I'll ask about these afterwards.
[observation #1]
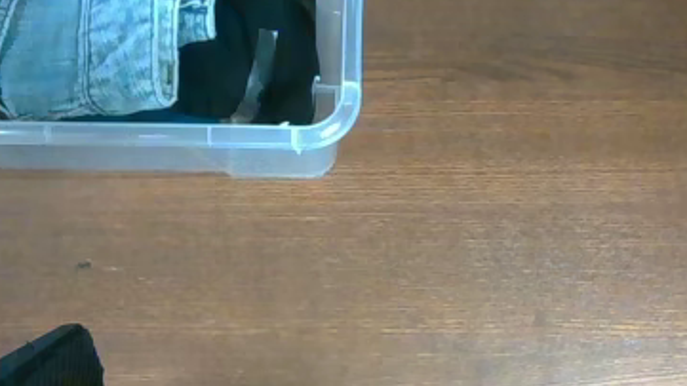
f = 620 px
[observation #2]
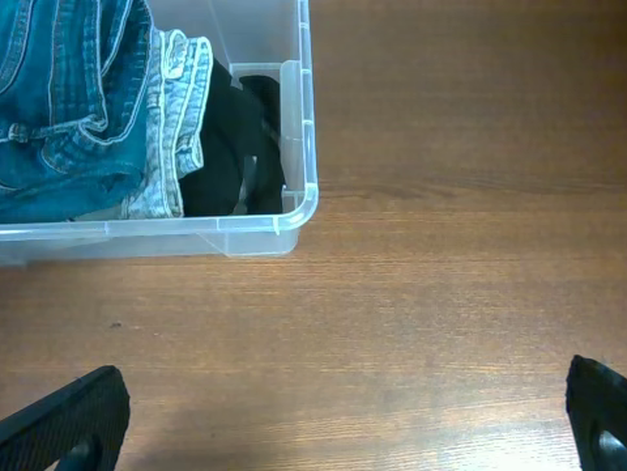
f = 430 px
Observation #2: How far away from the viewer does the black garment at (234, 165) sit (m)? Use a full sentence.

From where the picture was taken, the black garment at (234, 165) is about 0.381 m away.

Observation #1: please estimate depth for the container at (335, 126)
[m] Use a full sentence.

In camera coordinates, the container at (335, 126) has a depth of 0.310 m.

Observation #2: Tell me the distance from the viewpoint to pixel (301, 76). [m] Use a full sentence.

Pixel (301, 76) appears at a camera distance of 0.356 m.

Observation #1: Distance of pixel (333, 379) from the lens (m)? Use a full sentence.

Pixel (333, 379) is at a depth of 0.411 m.

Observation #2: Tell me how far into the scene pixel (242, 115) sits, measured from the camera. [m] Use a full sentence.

Relative to the camera, pixel (242, 115) sits at a depth of 0.398 m.

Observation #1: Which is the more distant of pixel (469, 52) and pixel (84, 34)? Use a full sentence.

Of pixel (469, 52) and pixel (84, 34), the one with the larger depth is pixel (469, 52).

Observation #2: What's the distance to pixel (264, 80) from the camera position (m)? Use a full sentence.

The camera's distance to pixel (264, 80) comes out to 0.472 m.

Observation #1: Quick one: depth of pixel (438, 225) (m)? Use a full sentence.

Along the camera's viewing axis, pixel (438, 225) is 0.432 m out.

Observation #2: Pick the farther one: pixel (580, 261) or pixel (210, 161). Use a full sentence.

Given pixel (580, 261) and pixel (210, 161), the farther one from the lens is pixel (580, 261).

